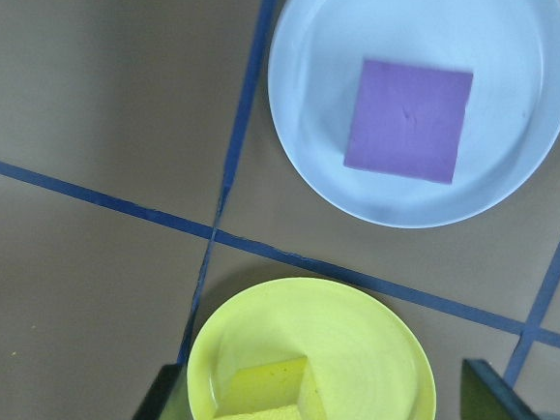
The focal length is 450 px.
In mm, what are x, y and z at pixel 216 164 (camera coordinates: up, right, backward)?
(34, -48, -337)

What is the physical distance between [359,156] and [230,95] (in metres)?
0.105

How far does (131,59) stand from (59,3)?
0.069 metres

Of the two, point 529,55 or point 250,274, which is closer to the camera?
point 529,55

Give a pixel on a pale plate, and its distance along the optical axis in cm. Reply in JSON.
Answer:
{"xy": [313, 95], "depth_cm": 31.1}

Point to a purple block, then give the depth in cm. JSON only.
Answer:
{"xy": [409, 118], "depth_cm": 28.2}

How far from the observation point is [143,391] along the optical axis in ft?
1.261

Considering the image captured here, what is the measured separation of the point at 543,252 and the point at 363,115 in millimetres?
159

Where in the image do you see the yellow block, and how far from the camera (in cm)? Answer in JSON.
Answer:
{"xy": [266, 400], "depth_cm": 31.3}

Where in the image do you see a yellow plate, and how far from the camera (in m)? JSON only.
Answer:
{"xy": [364, 337], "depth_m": 0.338}

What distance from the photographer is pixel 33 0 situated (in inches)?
13.37

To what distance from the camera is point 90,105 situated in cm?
34.6

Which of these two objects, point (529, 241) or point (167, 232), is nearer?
point (529, 241)

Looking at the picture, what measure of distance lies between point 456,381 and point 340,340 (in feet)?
0.302

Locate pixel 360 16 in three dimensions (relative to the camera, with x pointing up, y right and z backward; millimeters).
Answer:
(129, 54, -298)

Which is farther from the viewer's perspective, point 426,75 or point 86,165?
point 86,165

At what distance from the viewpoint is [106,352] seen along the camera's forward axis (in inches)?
15.11

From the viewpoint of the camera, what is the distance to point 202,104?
331 mm

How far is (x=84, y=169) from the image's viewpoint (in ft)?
1.170

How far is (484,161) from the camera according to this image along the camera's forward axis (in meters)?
0.299

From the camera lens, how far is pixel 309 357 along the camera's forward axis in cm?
34.9
